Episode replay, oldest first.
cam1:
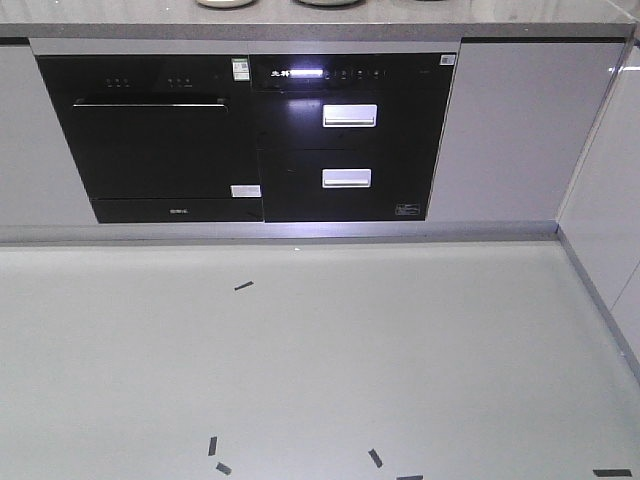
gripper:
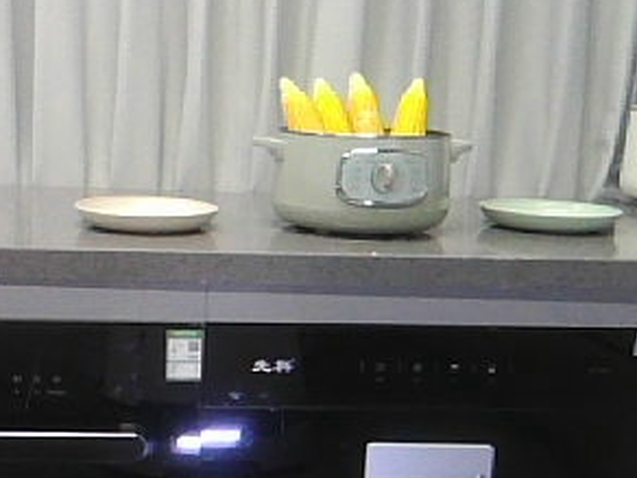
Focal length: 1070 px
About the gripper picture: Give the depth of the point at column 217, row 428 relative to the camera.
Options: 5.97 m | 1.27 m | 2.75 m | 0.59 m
1.27 m
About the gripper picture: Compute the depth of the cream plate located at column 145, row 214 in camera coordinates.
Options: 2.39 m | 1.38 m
1.38 m
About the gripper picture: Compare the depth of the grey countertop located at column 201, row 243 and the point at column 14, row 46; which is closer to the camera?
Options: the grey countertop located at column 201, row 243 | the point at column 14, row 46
the grey countertop located at column 201, row 243
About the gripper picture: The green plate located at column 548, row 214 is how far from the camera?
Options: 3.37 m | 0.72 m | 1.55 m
1.55 m
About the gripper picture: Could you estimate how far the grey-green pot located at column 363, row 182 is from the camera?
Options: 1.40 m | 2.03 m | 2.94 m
1.40 m
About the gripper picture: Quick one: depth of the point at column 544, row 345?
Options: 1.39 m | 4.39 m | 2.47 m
1.39 m
